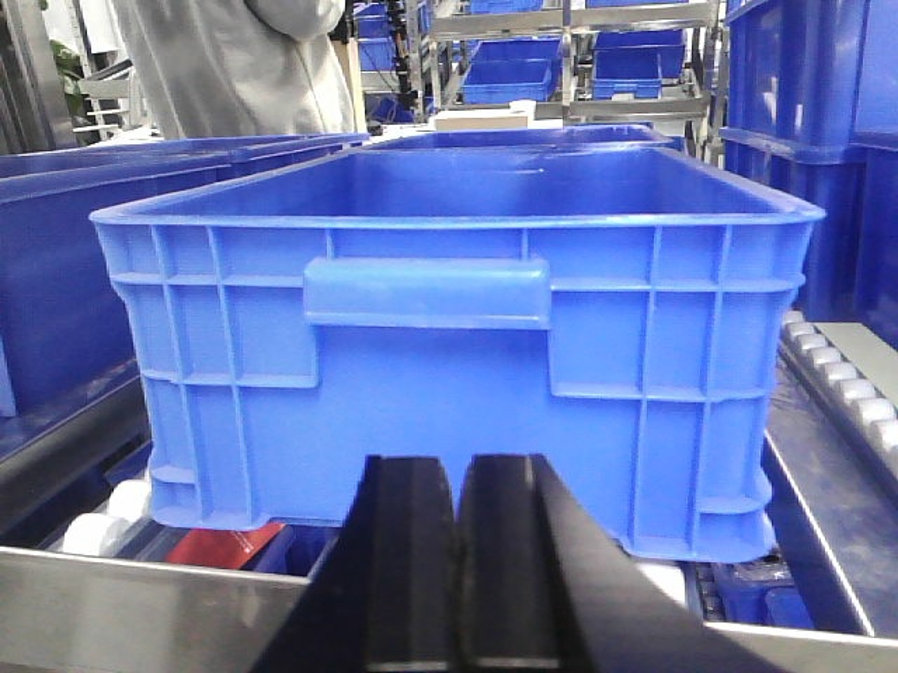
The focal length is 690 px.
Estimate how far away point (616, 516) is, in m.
0.33
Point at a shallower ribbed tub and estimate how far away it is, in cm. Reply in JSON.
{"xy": [463, 352], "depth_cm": 30.7}
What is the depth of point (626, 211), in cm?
67.9
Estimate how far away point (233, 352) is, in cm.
31.8
